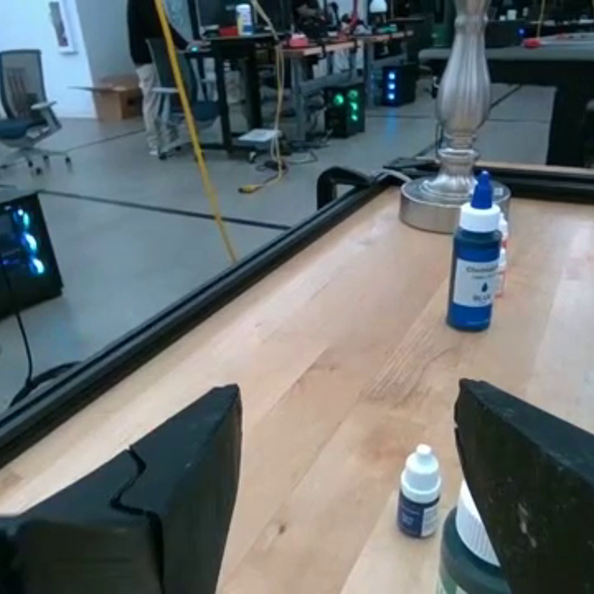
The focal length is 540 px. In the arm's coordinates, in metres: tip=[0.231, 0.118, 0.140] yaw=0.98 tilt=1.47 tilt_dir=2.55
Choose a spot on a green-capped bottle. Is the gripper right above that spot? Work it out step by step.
Green-capped bottle: pixel (471, 553)
Where the gripper would land: below the image
Gap right in the image ≈ 0.038 m
Gap up in the image ≈ 0.020 m
Image right, in the arm's axes = (cos(yaw), sin(yaw)) = (cos(0.98), sin(0.98)) = (0.557, 0.830)
Image up, in the arm's axes = (-sin(yaw), cos(yaw)) = (-0.830, 0.557)
Move = gap right × image right + gap up × image up = 0.038 × (0.557, 0.830) + 0.020 × (-0.830, 0.557) = (0.005, 0.043) m
Goal = tip + move = (0.231, 0.118) + (0.005, 0.043) = (0.236, 0.161) m
Distance to move = √(0.005² + 0.043²) = 0.043 m
Lined up (within 0.02 m)? 0.043 ≥ 0.02, so no
